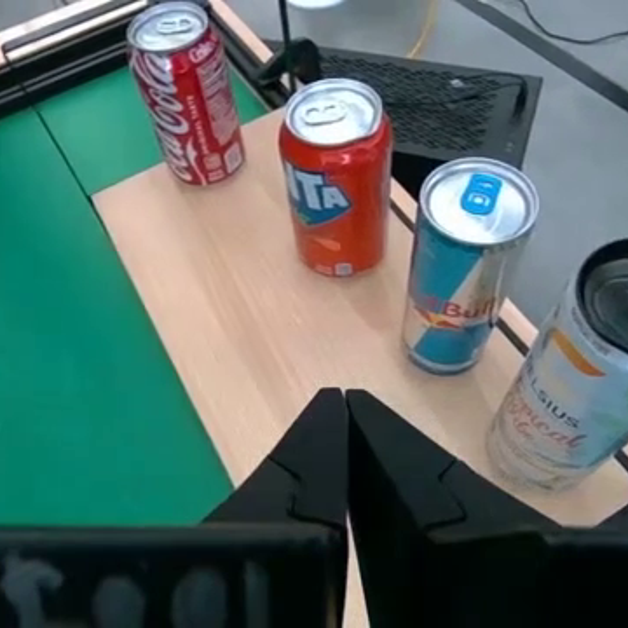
Q: If this photo were rotated 90 degrees clockwise, would the red can at pixel (177, 54) end up nearer the top or bottom?
A: bottom
B: top
A: B
Q: Which should a helper touch first if told to work through the objects from left to right in this photo, the blue can at pixel (480, 203) or the red can at pixel (177, 54)?
A: the red can
B: the blue can
A: A
Q: Suppose another picture is butted against this photo's left edge. Is the blue can at pixel (480, 203) nearer that shared border than the opposite edge?
A: yes
B: no
A: B
